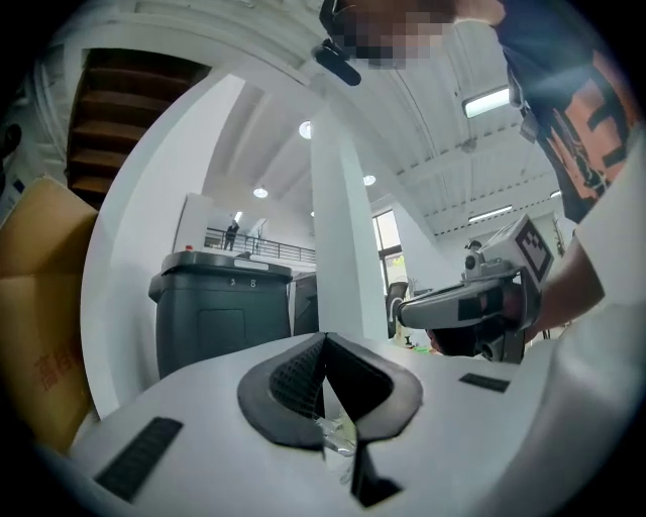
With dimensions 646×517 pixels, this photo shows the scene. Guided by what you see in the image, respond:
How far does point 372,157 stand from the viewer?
5.294 ft

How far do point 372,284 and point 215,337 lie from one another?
620mm

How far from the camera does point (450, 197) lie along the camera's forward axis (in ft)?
8.612

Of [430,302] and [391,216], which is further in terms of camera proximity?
[391,216]

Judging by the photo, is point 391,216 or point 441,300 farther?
point 391,216

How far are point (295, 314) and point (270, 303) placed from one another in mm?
505

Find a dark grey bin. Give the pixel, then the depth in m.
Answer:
(217,314), 0.425 m

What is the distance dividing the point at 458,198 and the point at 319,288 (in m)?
3.913

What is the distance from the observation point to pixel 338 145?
0.737 m

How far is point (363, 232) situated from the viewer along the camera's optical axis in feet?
2.186

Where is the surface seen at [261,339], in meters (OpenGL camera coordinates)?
(-0.235, -0.319, -0.520)

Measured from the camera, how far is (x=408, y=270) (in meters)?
4.824

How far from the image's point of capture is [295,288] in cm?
109.8

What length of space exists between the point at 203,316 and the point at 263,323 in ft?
0.748

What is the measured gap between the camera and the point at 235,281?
0.502 m

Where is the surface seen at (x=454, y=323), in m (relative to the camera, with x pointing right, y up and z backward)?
(0.112, -0.057, -0.100)

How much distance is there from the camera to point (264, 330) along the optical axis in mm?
545
